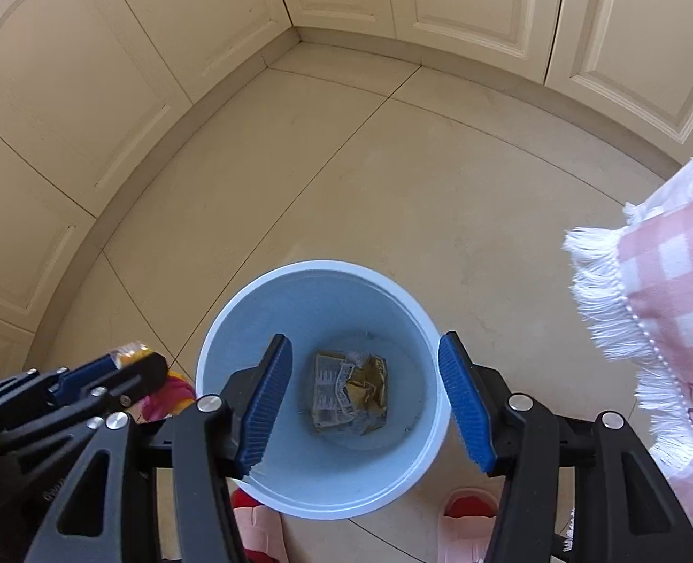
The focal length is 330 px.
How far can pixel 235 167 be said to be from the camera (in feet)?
2.504

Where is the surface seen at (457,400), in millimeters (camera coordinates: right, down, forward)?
(35, 38, 96)

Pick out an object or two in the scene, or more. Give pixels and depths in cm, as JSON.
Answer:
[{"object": "greenish packet", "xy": [349, 389], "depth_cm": 46.6}]

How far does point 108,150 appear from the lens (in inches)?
25.84

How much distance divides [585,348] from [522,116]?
546 mm

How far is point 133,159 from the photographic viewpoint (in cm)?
73.2

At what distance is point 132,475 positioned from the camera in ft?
0.179

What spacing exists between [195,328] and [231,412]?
61.9cm

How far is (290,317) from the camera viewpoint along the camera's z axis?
0.381 m

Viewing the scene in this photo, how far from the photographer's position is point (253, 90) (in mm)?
879

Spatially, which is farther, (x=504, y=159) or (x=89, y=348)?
(x=89, y=348)

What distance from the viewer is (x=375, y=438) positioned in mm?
468

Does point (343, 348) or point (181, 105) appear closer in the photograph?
point (343, 348)

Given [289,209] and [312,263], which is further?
[289,209]

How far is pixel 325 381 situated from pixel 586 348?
0.439 meters

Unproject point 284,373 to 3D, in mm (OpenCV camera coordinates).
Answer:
(-22, 33, 113)

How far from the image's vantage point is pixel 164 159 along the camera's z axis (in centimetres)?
82.8

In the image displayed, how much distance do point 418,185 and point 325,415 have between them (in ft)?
1.499
